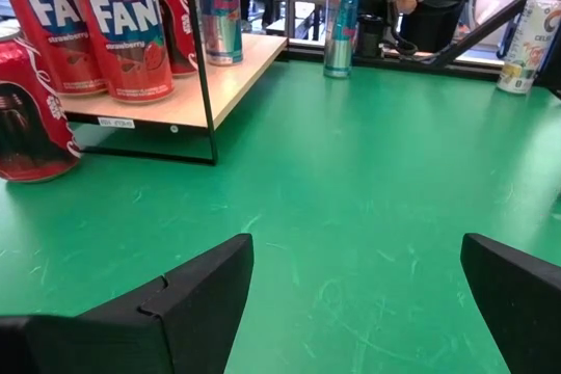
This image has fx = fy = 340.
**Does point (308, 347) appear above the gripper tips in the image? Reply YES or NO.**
NO

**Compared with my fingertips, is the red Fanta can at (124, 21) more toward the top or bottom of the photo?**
top

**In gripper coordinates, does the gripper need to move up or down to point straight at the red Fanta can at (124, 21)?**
up

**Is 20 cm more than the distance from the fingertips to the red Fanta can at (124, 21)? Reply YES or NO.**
NO

